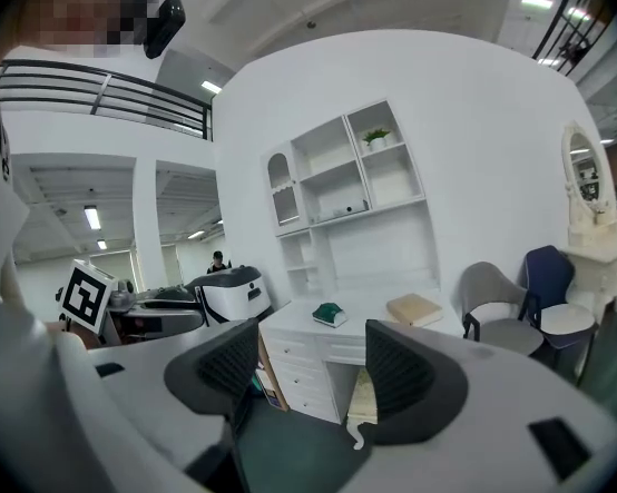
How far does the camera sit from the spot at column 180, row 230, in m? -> 5.132 m
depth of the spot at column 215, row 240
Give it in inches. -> 229.8 in
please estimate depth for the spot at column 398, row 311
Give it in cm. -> 66.0 cm
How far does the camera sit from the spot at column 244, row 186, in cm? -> 169.2 cm
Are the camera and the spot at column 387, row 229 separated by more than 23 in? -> yes
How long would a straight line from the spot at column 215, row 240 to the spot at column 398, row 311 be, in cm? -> 649.0 cm
